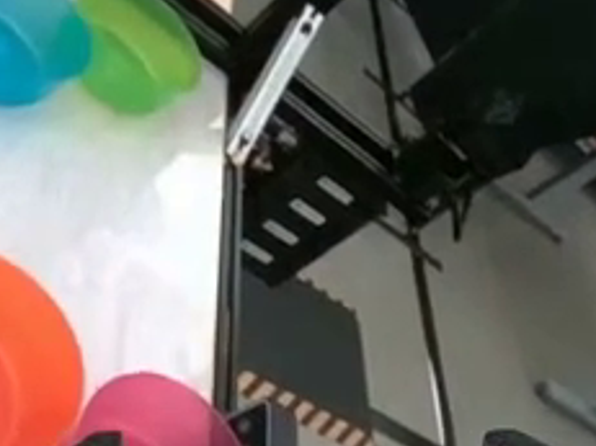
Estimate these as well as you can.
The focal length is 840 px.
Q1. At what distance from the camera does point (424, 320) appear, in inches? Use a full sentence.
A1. Measured from the camera, point (424, 320) is 122.1 inches away.

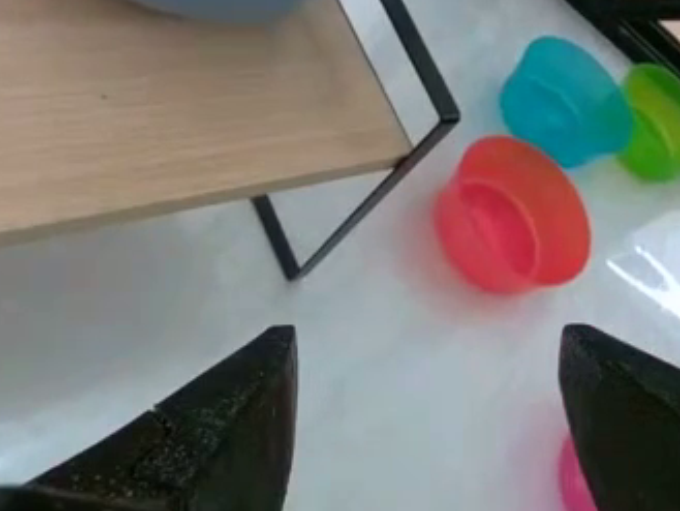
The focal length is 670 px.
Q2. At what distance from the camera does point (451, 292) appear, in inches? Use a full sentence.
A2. Measured from the camera, point (451, 292) is 18.5 inches away.

